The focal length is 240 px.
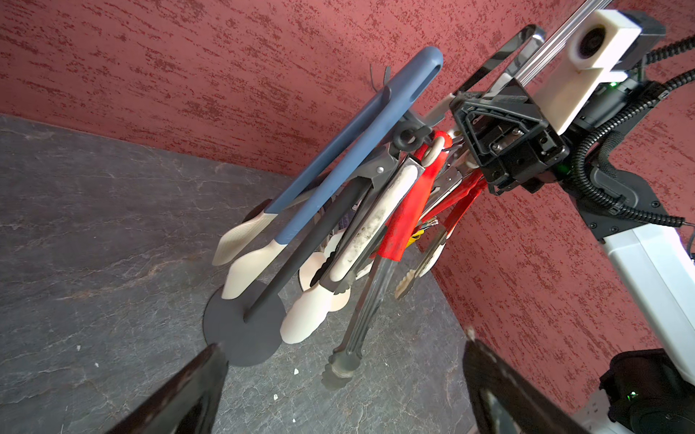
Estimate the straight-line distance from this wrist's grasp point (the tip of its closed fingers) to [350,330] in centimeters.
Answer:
18.9

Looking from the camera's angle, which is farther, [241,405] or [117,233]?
[117,233]

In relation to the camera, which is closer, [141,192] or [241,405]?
[241,405]

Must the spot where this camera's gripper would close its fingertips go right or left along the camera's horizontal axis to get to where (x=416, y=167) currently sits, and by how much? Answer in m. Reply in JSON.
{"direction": "right", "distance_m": 0.057}

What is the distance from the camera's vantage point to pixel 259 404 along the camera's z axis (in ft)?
1.203

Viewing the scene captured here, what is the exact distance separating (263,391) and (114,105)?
21.63 inches

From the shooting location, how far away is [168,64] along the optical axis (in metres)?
0.433

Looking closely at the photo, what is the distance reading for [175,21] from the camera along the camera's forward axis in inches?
15.44

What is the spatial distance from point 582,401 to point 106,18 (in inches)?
47.69

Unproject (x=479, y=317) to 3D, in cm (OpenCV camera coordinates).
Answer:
(44.1, 31.3, 79.7)

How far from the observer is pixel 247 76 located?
0.490 metres

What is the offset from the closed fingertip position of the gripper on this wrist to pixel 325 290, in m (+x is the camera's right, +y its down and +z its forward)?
(-0.018, 0.018, 0.140)

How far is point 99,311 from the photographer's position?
32.4 centimetres

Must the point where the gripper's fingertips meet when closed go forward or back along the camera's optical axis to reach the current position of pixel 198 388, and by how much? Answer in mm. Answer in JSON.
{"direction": "back", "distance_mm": 17}

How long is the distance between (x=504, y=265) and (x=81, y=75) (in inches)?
41.87

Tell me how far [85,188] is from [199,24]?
1.032ft

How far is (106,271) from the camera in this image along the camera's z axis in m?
0.353

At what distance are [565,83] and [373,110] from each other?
193mm

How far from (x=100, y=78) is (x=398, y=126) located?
21.33 inches

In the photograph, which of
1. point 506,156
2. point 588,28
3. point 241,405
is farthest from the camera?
point 241,405

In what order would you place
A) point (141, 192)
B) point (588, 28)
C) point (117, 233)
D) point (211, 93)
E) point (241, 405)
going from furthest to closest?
point (211, 93) → point (141, 192) → point (117, 233) → point (241, 405) → point (588, 28)

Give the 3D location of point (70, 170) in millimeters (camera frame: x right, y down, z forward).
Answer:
(-452, -69, 400)

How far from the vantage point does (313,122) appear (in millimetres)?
624

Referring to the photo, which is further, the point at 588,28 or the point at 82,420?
the point at 82,420

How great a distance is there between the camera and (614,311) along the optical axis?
57.8cm

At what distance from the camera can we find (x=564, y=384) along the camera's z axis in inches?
24.95

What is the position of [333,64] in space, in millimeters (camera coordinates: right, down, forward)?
(-25, -305, 526)
